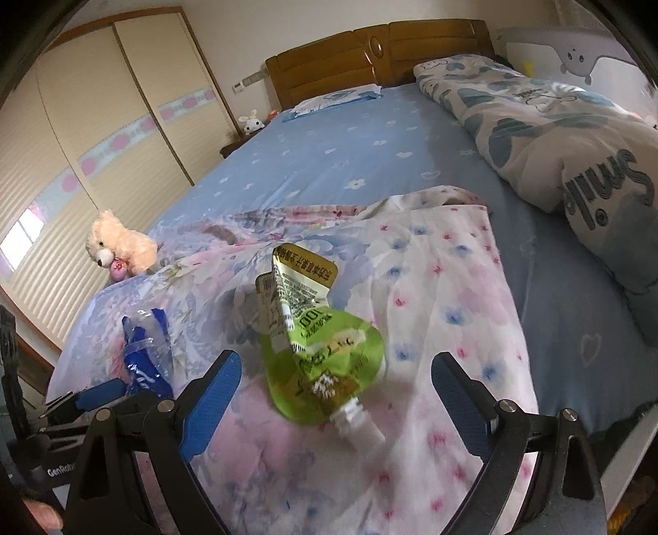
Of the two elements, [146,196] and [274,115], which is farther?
[274,115]

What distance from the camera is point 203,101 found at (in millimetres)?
1587

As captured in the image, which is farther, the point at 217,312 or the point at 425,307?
the point at 217,312

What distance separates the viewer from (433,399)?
0.113 m

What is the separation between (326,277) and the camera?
0.547 feet

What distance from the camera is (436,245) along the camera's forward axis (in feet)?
0.606

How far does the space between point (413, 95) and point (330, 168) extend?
0.998 meters

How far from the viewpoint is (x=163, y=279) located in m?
0.306

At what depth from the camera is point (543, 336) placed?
162 millimetres

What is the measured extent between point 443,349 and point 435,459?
0.201 ft

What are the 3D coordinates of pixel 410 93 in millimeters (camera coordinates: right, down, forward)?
(435, -1080, 1106)

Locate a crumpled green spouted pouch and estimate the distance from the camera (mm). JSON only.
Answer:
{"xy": [325, 354], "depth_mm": 120}

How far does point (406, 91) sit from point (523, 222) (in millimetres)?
1430

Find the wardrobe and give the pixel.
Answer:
[103,136]

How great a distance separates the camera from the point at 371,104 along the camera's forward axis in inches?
43.15

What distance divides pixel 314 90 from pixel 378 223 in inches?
79.10

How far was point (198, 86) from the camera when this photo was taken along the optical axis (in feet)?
4.905

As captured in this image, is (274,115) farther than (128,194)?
Yes

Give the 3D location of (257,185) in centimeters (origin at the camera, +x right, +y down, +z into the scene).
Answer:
(-22.2, -28.1, 67.3)
